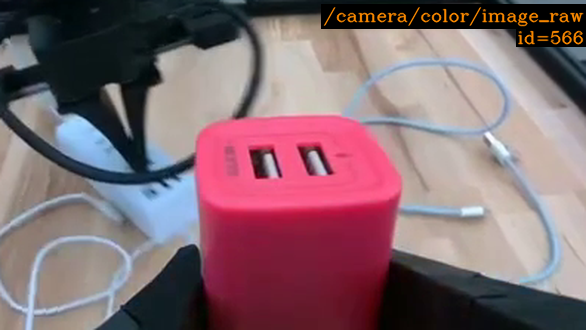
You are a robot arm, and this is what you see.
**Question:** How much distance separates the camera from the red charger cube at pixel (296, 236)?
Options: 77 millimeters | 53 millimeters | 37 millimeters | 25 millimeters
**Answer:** 77 millimeters

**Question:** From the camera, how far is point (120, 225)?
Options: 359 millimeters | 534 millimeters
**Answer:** 359 millimeters

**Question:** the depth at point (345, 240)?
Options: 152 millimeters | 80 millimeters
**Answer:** 80 millimeters

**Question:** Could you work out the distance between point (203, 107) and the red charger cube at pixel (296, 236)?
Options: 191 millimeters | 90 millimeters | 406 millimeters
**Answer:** 406 millimeters

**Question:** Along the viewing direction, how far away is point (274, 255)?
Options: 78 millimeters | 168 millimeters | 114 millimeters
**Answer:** 78 millimeters

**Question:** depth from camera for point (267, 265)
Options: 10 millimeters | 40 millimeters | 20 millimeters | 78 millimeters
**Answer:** 78 millimeters

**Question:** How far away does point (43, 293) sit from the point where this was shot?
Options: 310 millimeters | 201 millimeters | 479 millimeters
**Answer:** 310 millimeters

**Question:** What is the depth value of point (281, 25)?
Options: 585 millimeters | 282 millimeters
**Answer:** 585 millimeters

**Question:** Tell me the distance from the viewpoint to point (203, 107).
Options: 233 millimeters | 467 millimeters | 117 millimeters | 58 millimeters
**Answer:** 467 millimeters

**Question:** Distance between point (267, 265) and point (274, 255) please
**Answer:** 2 millimeters

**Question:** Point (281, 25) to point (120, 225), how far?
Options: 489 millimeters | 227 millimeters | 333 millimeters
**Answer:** 333 millimeters

